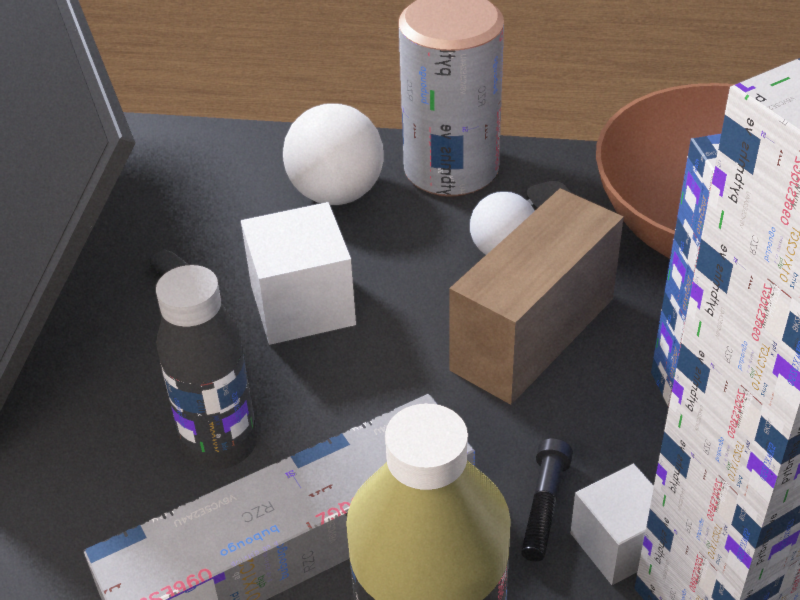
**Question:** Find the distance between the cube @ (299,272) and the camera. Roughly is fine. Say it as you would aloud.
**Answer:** Twenty-seven inches.

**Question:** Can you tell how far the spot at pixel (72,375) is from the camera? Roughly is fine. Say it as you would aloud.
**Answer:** Twenty-eight inches.

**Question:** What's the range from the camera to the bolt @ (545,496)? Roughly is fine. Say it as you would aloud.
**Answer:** Twenty-four inches.

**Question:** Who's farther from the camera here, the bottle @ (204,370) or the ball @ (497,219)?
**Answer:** The ball.

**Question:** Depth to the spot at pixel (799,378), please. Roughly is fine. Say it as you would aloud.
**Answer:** Sixteen inches.

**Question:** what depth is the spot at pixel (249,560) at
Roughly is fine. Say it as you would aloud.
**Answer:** Twenty-two inches.

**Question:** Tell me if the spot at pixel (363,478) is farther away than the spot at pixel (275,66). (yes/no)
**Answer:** No.

